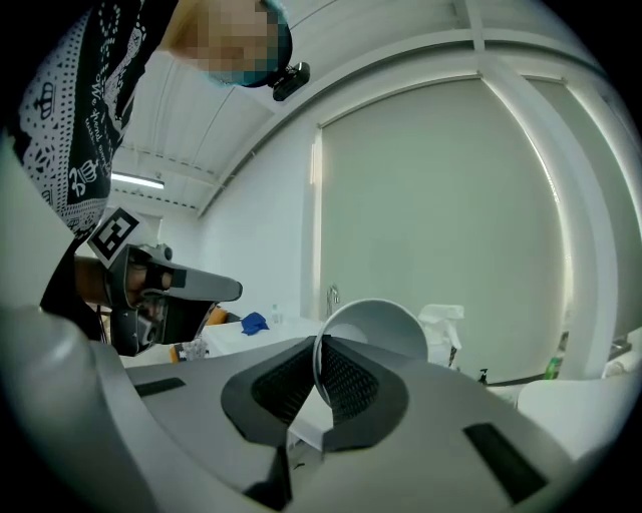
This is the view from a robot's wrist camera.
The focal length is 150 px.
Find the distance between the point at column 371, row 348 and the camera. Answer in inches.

Roughly 3.2 inches

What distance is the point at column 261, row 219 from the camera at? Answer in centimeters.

Roughly 135.5 centimeters

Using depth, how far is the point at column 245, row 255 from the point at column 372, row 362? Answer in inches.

Roughly 63.7 inches

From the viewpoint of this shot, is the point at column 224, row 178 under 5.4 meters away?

Yes

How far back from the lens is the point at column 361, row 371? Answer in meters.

Roughly 0.063 meters

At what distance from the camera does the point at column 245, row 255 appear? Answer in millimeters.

Roughly 1464 millimeters

